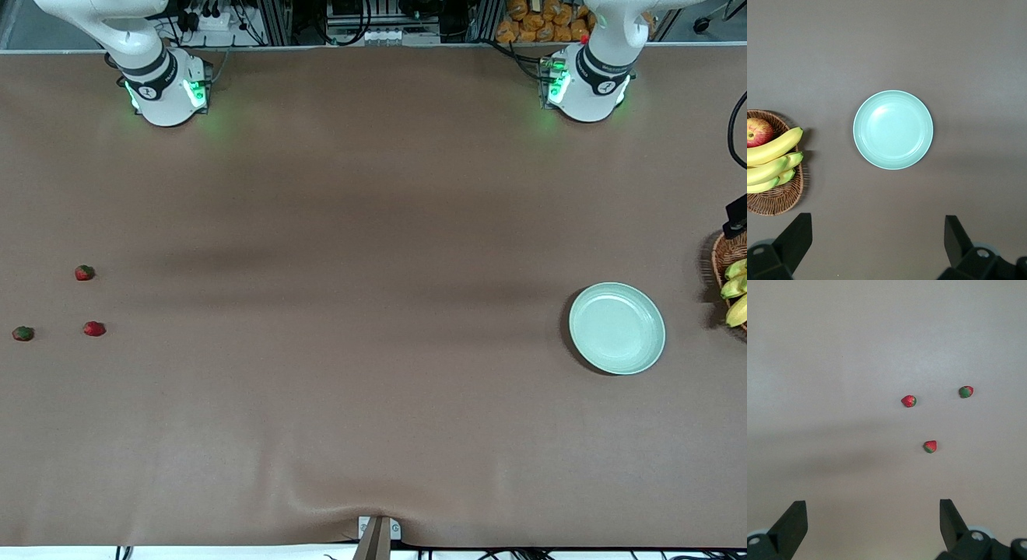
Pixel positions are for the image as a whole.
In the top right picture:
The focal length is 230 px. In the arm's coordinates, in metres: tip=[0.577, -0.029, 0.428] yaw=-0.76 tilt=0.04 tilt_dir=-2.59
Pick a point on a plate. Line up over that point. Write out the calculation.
Plate: pixel (893, 129)
Where the gripper would land: (890, 146)
Offset right in the picture ≈ 0.007 m
Offset up in the picture ≈ 0.044 m
Picture right, in the arm's axes = (cos(yaw), sin(yaw)) = (cos(-0.76), sin(-0.76)) = (0.725, -0.689)
Picture up, in the arm's axes = (-sin(yaw), cos(yaw)) = (0.689, 0.725)
Move = offset right × picture right + offset up × picture up = 0.007 × (0.725, -0.689) + 0.044 × (0.689, 0.725) = (0.035, 0.027) m
New position = tip + move = (0.577, -0.029) + (0.035, 0.027) = (0.612, -0.002) m
Distance to move = √(0.035² + 0.027²) = 0.044 m
Lined up to begin with (within 0.02 m)? 0.044 ≥ 0.02, so no
